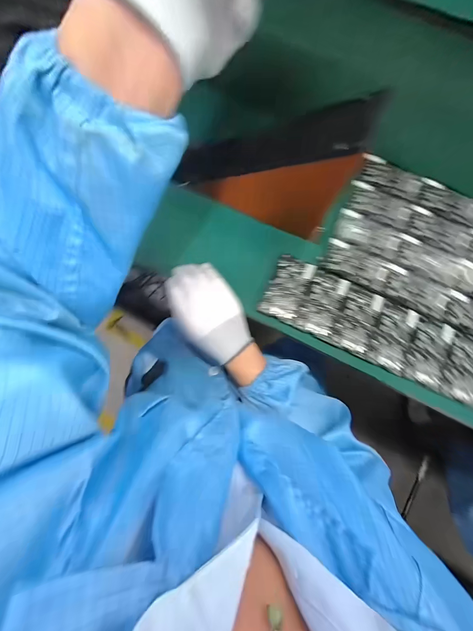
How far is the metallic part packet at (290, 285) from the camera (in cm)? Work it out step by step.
Edge pixels: (299, 259), (274, 318)
True size ≈ 9.6 cm
Size in the image = √((299 − 274)² + (318 − 259)²) = 64 px
Focal length ≈ 250 px
Distance = focal length × true size ÷ size in the image = 250 × 9.6 ÷ 64 = 37.5 cm
